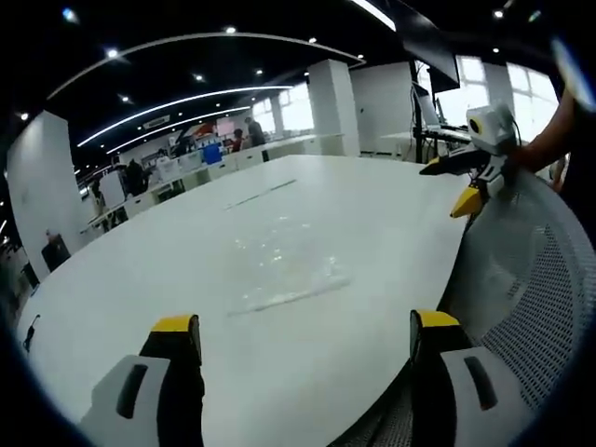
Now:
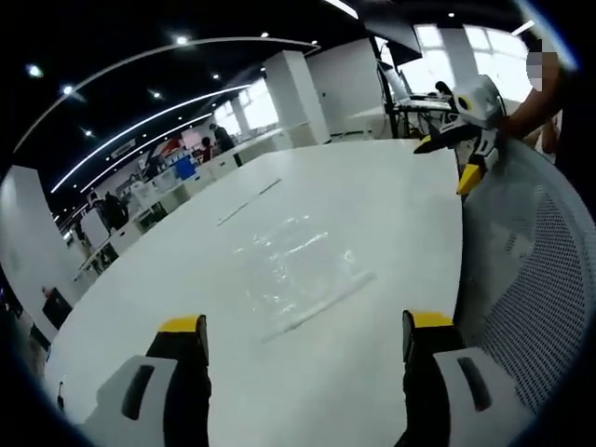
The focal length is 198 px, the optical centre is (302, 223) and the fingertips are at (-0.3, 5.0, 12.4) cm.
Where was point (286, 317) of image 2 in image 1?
[257, 301]
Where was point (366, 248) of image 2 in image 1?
[352, 255]
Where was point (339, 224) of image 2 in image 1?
[334, 231]
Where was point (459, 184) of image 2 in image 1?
[455, 206]
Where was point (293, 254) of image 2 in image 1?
[285, 249]
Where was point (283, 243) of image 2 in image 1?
[279, 238]
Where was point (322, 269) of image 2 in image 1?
[305, 266]
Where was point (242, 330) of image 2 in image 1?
[215, 303]
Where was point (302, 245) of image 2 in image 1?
[295, 242]
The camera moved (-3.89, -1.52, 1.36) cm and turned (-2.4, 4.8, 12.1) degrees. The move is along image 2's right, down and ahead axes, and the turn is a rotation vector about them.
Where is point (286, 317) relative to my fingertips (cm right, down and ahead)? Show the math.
Match in image 1: (257, 301)
Lens distortion: small
Corrected for the turn = (257, 301) rotated by (2.4, -4.8, -12.1) degrees = (257, 302)
Disparity in x = 257 − 286 = -29 px
Pixels from centre = 257 − 302 = -45 px
Depth = (focal length × move right − pixels from centre × move ahead) / disparity = (198 × (-3.89) − (-45) × 1.36) / (-29) = (-770.22 − (-61.2)) / (-29) = -709.02 / (-29) = 24.4 cm
Right of the camera ≈ -2.1 cm
Down from the camera ≈ 12.7 cm
From the fingertips = (right, down, depth) − fingertips = (-2.1, 12.7, 24.4) − (-0.3, 5.0, 12.4) = (-1.8, 7.7, 12.0) cm
Would closing now pinch that exact spot? no
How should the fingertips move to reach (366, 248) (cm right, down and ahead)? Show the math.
Match in image 1: (352, 255)
Lens distortion: small
Corrected for the turn = (352, 255) rotated by (2.4, -4.8, -12.1) degrees = (339, 237)
Disparity in x = 339 − 366 = -27 px
Pixels from centre = 339 − 302 = 37 px
Depth = (focal length × move right − pixels from centre × move ahead) / disparity = (198 × (-3.89) − 37 × 1.36) / (-27) = (-770.22 − 50.32) / (-27) = -820.54 / (-27) = 30.4 cm
Right of the camera ≈ 10.2 cm
Down from the camera ≈ 4.0 cm
From the fingertips = (right, down, depth) − fingertips = (10.2, 4.0, 30.4) − (-0.3, 5.0, 12.4) = (10.5, -1.0, 18.0) cm
Would closing now pinch that exact spot? no
